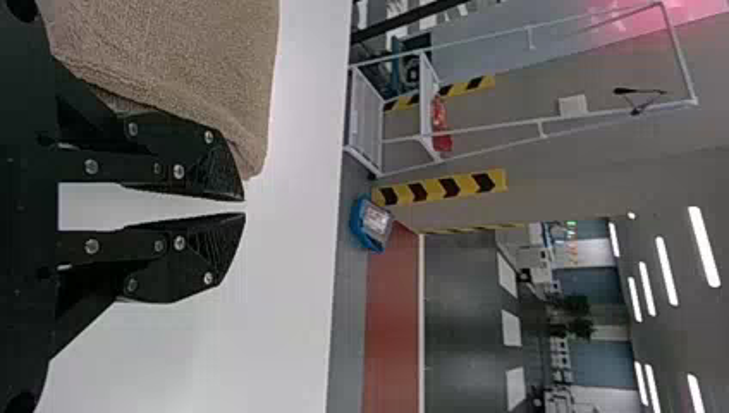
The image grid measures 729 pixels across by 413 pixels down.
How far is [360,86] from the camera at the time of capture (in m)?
2.228

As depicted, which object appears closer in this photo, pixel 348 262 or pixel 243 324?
pixel 243 324

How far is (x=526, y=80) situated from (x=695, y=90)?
2.414 feet

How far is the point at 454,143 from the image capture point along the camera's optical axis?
2.147 metres

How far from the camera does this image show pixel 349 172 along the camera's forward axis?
2.151 metres

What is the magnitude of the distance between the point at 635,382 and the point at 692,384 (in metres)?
5.592

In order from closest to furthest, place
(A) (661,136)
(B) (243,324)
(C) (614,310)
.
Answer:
1. (B) (243,324)
2. (A) (661,136)
3. (C) (614,310)

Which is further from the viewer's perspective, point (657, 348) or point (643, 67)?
point (657, 348)

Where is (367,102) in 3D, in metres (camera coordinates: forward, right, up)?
(2.279, -0.019, 0.626)

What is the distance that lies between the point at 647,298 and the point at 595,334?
4134 mm

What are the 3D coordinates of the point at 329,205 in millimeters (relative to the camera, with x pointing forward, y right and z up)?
(426, -47, -1)

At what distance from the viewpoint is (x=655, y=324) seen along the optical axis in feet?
25.580

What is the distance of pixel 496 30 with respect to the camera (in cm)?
226.2

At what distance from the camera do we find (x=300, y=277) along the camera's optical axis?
0.366 meters

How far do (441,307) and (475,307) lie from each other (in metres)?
1.288

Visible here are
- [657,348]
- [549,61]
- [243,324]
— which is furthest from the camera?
[657,348]

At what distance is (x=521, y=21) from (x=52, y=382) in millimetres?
2561

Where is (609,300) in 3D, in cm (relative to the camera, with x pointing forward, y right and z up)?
(1145.2, 740.5, -294.8)

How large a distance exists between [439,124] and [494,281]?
4.332m

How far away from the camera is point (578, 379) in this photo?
1132.6 centimetres

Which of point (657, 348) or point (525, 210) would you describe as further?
point (657, 348)

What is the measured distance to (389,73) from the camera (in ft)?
8.537

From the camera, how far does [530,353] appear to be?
807.3 cm
